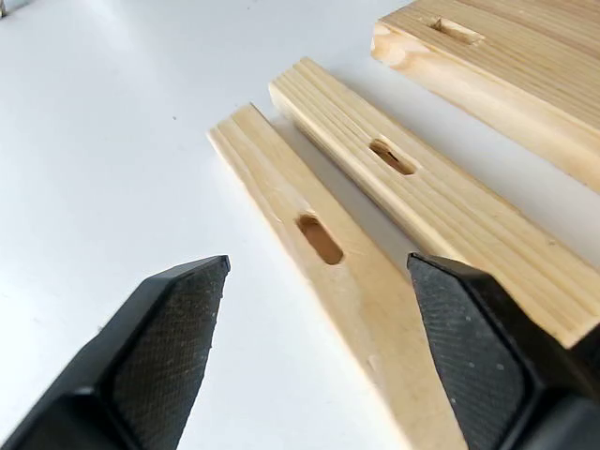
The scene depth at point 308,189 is 13.0 centimeters.
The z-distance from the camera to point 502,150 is 15.9 centimeters.
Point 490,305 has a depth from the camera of 6.1 centimeters.
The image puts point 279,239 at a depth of 12.3 centimeters.
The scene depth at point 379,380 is 9.3 centimeters.
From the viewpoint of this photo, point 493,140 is 16.3 centimeters away.
